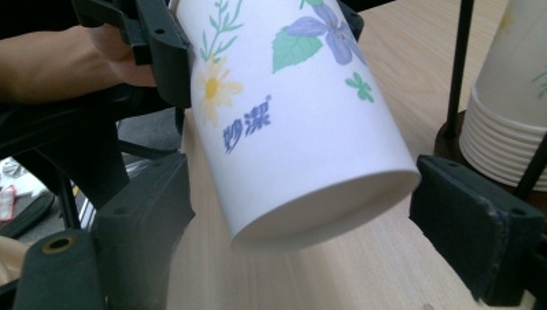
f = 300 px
Q: Compute the depth of point 498,180 in camera coordinates. (in cm) Roughly is fine. Leave out the unit.
A: 18
Q: What's the depth to point 130,229, in cm? Roughly is fine. Leave out the unit.
A: 6
Q: Looking at this photo, would you say point 266,292 is nearer to the camera than point 32,179? Return a boolean.
A: true
Q: Check: point 417,82 nearer than 20 cm to camera? Return a boolean.
A: false
Q: From where this photo was taken, how far away is point 162,262, in cm? Roughly is fine. Leave out the unit.
A: 7
Q: what is distance of point 148,154 to the camera
(in cm) Roughly is fine. Leave out the unit.
A: 136
Q: In three-dimensional space, how far apart are point 32,179 and point 162,262, in cm? Roughly is fine. Leave out the unit.
A: 186
